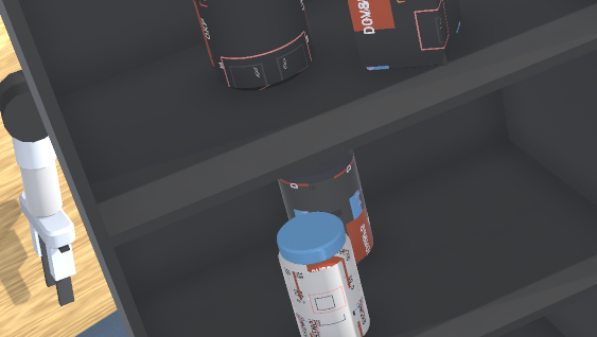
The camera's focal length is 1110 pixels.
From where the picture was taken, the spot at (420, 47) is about eighty-six centimetres away.
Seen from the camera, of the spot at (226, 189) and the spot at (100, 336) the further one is the spot at (100, 336).
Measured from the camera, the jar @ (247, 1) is eighty-five centimetres away.
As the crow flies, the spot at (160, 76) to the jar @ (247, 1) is fifteen centimetres.
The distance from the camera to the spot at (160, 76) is ninety-six centimetres.
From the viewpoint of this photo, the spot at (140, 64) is ninety-nine centimetres away.
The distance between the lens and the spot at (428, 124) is one hundred fourteen centimetres.
